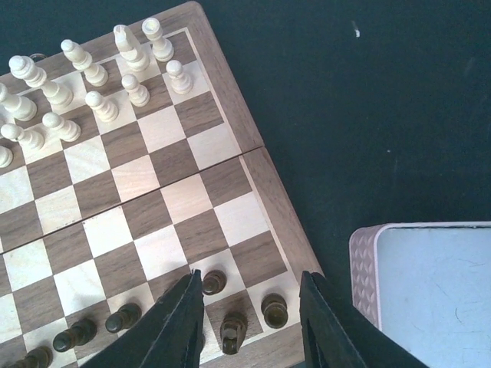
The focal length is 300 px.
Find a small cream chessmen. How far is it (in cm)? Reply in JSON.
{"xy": [96, 74], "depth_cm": 23.0}
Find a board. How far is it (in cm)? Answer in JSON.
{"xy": [209, 207], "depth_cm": 21.3}
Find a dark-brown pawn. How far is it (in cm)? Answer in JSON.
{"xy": [121, 320], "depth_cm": 17.9}
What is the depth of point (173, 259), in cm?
20.7
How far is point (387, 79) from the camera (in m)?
0.25
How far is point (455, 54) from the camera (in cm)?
25.7
